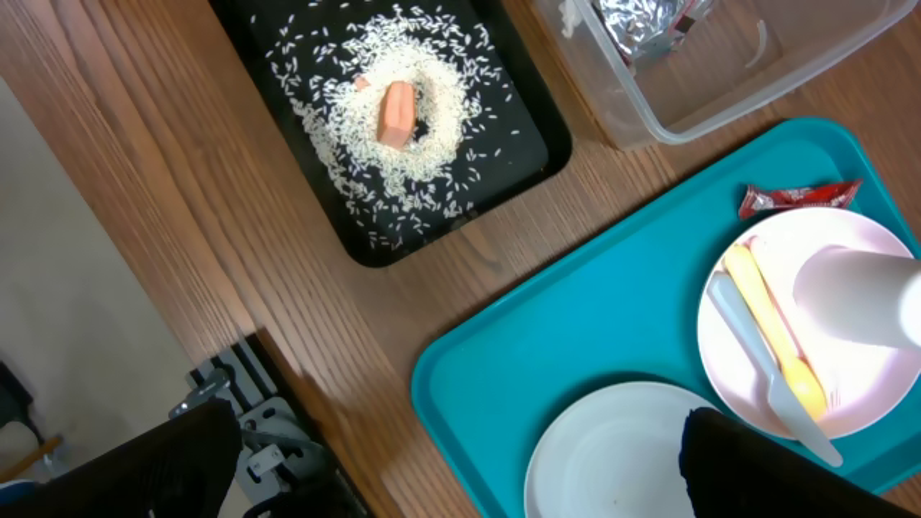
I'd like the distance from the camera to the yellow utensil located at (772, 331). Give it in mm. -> around 373 mm
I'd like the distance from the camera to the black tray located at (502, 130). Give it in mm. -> around 376 mm
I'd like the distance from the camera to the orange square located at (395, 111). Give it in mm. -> around 335 mm
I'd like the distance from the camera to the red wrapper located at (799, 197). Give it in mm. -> around 372 mm
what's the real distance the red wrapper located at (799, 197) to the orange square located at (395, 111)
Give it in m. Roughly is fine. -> around 0.33 m
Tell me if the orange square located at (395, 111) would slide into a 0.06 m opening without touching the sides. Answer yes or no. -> yes
